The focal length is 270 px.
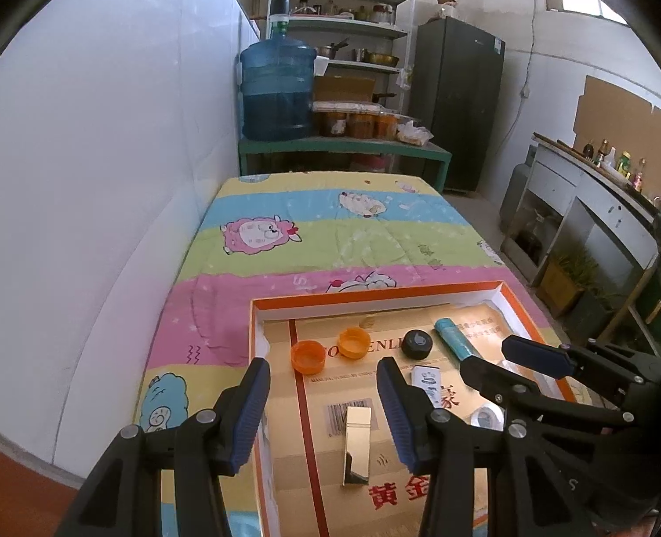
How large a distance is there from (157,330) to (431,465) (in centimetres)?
28.5

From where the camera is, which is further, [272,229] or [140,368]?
[272,229]

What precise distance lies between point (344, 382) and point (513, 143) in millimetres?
2311

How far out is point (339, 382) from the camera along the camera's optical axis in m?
0.21

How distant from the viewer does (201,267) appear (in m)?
0.33

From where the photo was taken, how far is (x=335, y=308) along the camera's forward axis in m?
0.27

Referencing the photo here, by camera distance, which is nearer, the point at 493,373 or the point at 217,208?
the point at 493,373

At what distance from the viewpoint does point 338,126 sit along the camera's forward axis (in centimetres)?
90.8

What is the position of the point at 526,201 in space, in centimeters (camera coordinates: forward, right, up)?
(117.6, 108.3, 39.7)

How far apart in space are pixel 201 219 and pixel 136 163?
228 mm

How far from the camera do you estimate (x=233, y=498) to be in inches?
5.10

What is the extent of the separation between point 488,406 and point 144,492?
244mm

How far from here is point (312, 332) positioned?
9.96 inches

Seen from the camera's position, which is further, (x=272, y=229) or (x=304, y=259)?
(x=272, y=229)

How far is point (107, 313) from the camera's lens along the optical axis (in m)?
0.17

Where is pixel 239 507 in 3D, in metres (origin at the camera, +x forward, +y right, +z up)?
(0.124, -0.064, -0.165)

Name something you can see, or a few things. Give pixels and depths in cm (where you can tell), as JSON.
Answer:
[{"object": "white patterned case", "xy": [430, 380], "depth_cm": 20.1}, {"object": "black cap", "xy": [417, 344], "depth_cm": 23.5}, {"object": "orange-rimmed cardboard tray", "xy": [372, 296], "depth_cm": 26.6}, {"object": "striped cartoon-sheep bedsheet", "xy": [328, 224], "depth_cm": 42.2}, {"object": "blue water jug", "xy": [278, 90]}, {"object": "teal lighter", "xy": [455, 337], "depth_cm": 24.3}]

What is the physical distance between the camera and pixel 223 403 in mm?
79
